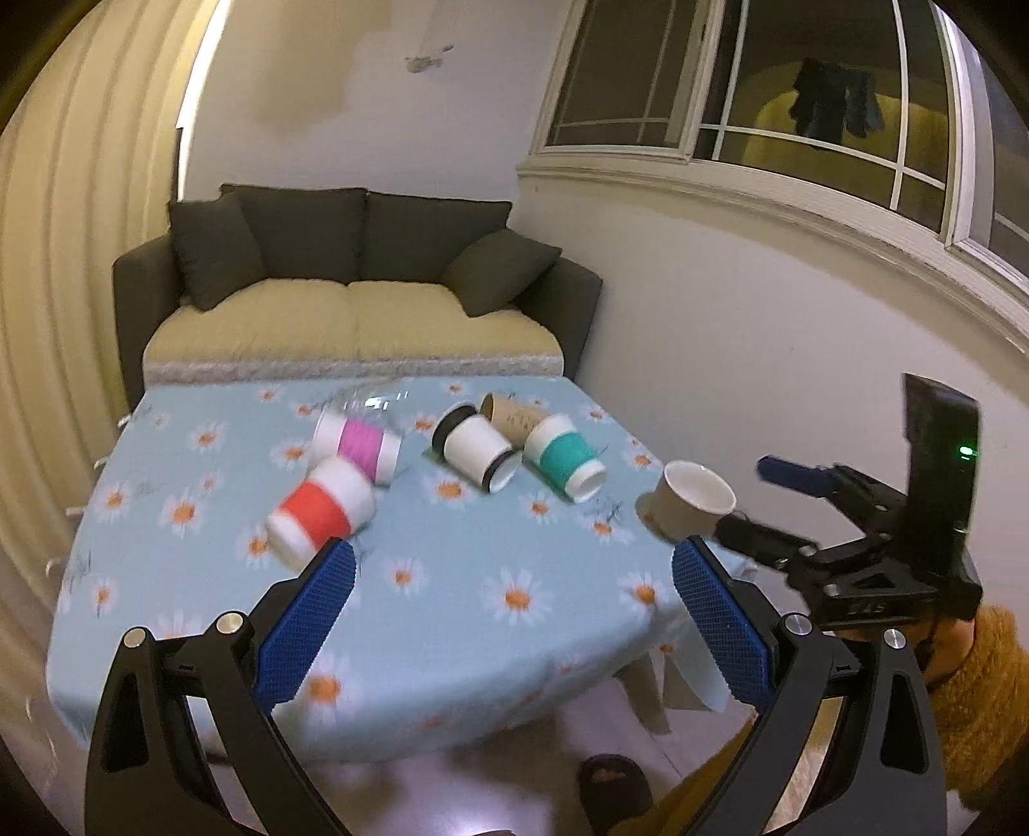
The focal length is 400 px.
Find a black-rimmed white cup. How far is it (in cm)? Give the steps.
Position in the image: (466, 439)
Endpoints: (457, 469), (495, 428)
Size in the image = √((495 − 457)² + (469 − 428)²) = 56 px
True size ≈ 6.6 cm
Depth = focal length × true size ÷ size in the image = 400 × 6.6 ÷ 56 = 47.1 cm
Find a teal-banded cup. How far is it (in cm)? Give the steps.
Position in the image: (555, 445)
Endpoints: (548, 478), (585, 440)
Size in the image = √((585 − 548)² + (478 − 440)²) = 53 px
True size ≈ 6.4 cm
Depth = focal length × true size ÷ size in the image = 400 × 6.4 ÷ 53 = 48.3 cm
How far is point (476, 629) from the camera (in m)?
0.303
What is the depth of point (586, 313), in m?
1.130
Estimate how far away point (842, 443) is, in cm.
55.6
